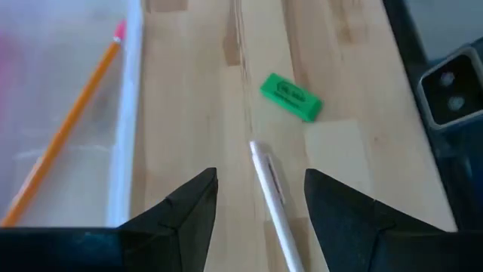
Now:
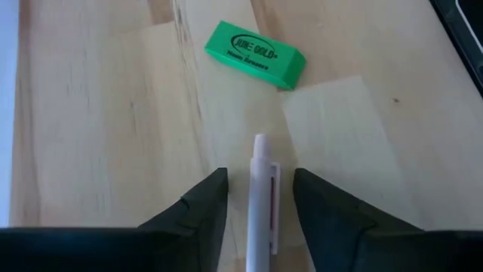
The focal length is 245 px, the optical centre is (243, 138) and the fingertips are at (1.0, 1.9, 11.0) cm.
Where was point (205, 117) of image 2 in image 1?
[255, 132]
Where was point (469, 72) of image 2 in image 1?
[425, 127]
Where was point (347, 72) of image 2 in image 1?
[347, 114]
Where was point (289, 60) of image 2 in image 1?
[312, 105]
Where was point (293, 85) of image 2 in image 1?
[313, 119]
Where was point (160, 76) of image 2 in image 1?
[228, 100]
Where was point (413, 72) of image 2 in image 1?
[389, 123]
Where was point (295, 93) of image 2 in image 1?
[313, 125]
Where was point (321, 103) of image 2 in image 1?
[329, 134]
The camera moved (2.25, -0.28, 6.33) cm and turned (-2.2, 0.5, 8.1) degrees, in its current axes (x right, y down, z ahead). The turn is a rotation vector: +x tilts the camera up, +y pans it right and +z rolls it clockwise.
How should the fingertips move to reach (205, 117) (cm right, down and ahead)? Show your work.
Match in image 1: (255, 132)
Lens distortion: small
With the camera's turn undone = (255, 132) rotated by (2.2, -0.5, -8.1) degrees = (251, 121)
Parallax in x = 251 - 205 = 46 px
Pixels from centre = 251 - 243 = 8 px
Depth = (focal length · move right - pixels from centre · move ahead) / parallax = (245 · 2.25 - 8 · 6.33) / 46 = (551.25 - 50.64) / 46 = 500.61 / 46 = 10.9 cm
Right of the camera = (x - centre x) · depth / focal length = (205 - 243) · 10.9 / 245 = -1.7 cm
Down from the camera = (y - centre y) · depth / focal length = (117 - 138) · 10.9 / 245 = -0.9 cm
From the fingertips = (right, down, depth) - fingertips = (-1.7, -0.9, 10.9) - (1.0, 1.9, 11.0) = (-2.7, -2.8, -0.1) cm
Between the fingers? no
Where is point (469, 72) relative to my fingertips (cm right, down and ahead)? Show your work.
Match in image 1: (425, 127)
Lens distortion: small
With the camera's turn undone = (425, 127) rotated by (2.2, -0.5, -8.1) degrees = (418, 92)
Parallax in x = 418 - 469 = -51 px
Pixels from centre = 418 - 243 = 175 px
Depth = (focal length · move right - pixels from centre · move ahead) / parallax = (245 · 2.25 - 175 · 6.33) / (-51) = (551.25 - 1107.75) / (-51) = -556.5 / (-51) = 10.9 cm
Right of the camera ≈ 10.2 cm
Down from the camera ≈ -3.0 cm
From the fingertips = (right, down, depth) - fingertips = (10.2, -3.0, 10.9) - (1.0, 1.9, 11.0) = (9.2, -4.9, -0.1) cm
Between the fingers? no
